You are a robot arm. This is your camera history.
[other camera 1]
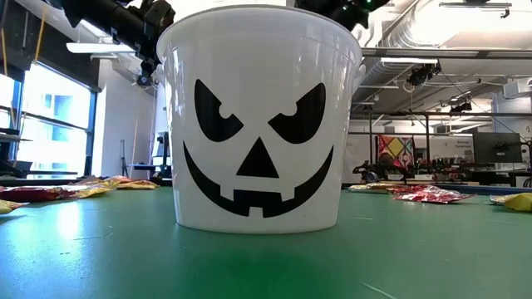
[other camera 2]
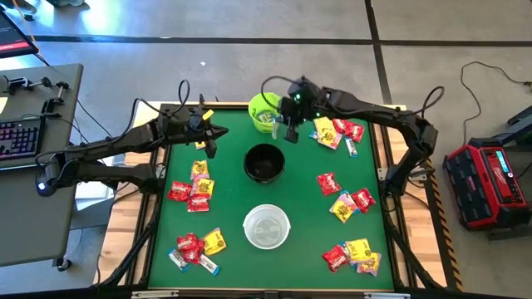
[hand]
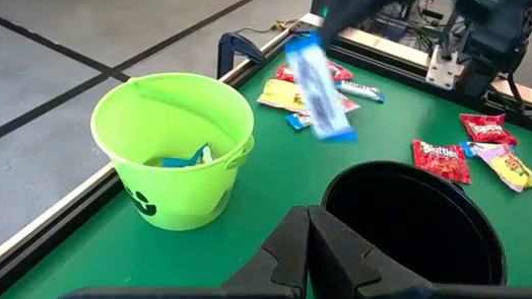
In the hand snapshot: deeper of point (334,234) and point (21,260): point (21,260)
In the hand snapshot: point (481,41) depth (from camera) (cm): 54
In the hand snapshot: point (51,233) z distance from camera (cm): 32
